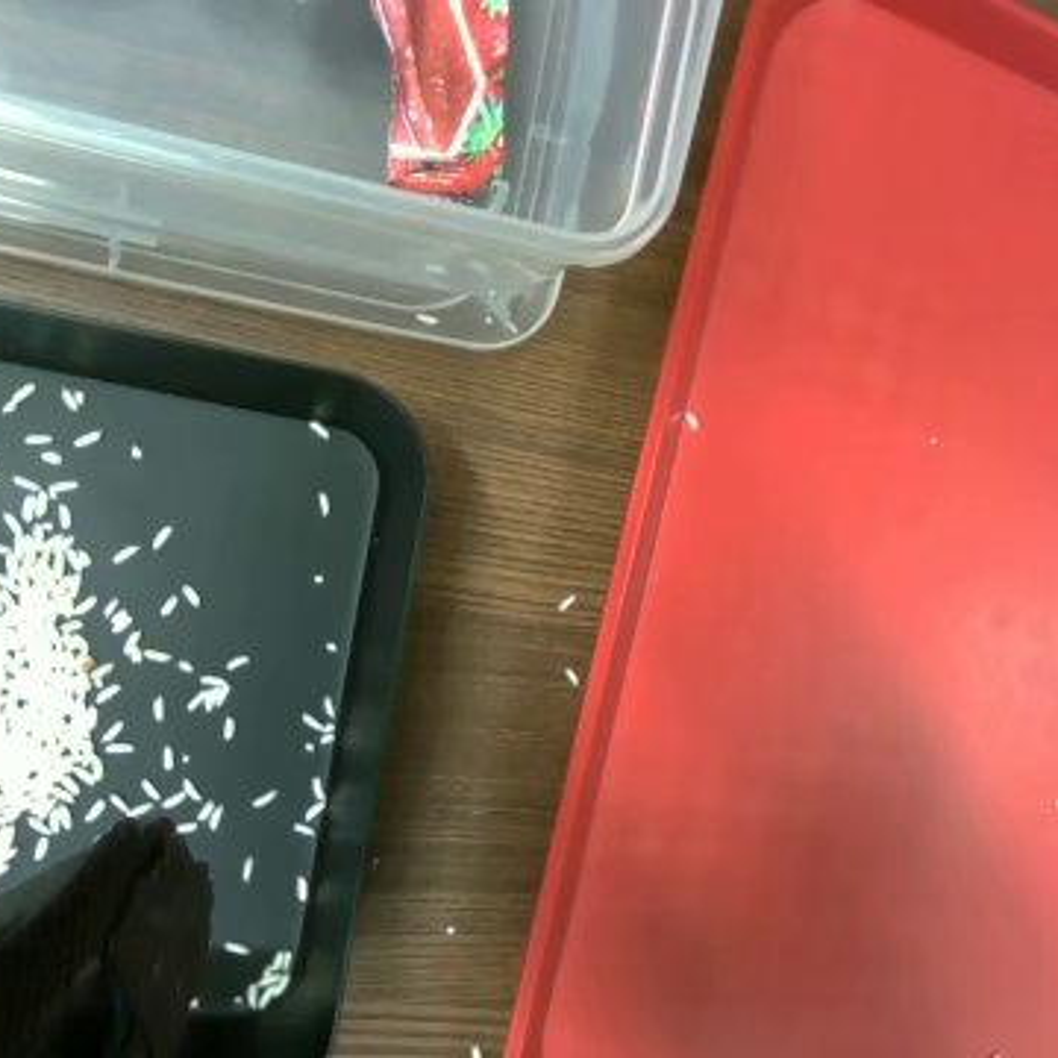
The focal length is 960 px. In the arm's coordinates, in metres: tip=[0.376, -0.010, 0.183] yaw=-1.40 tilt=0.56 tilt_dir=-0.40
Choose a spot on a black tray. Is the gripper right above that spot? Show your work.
Black tray: at (357, 677)
Spot straight below the gripper: (443, 649)
Gap right in the picture ≈ -0.025 m
Gap up in the picture ≈ -0.007 m
Picture right, in the arm's axes = (cos(yaw), sin(yaw)) = (cos(-1.40), sin(-1.40)) = (0.170, -0.985)
Picture up, in the arm's axes = (-sin(yaw), cos(yaw)) = (0.985, 0.170)
Move = gap right × picture right + gap up × picture up = -0.025 × (0.170, -0.985) + (-0.007) × (0.985, 0.170) = (-0.011, 0.023) m
Goal = tip + move = (0.376, -0.010) + (-0.011, 0.023) = (0.365, 0.013) m
Distance to move = √((-0.011)² + 0.023²) = 0.025 m
Lined up (within 0.02 m)? 0.025 ≥ 0.02, so no
